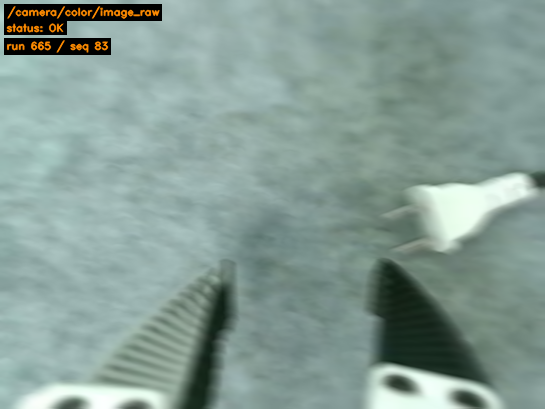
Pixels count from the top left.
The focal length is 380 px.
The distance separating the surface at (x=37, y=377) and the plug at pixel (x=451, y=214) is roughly 156mm.
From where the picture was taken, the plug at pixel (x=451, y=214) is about 132mm away.
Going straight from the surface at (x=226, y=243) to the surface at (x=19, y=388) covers 89mm.
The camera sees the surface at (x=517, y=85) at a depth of 150mm.
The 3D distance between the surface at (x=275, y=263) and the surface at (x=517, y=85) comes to 116mm.
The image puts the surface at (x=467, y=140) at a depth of 148mm.
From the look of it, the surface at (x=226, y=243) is 141mm from the camera.
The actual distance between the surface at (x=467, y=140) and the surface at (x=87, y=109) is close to 143mm.
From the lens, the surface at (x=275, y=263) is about 142mm away.
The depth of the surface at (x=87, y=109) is 140mm.
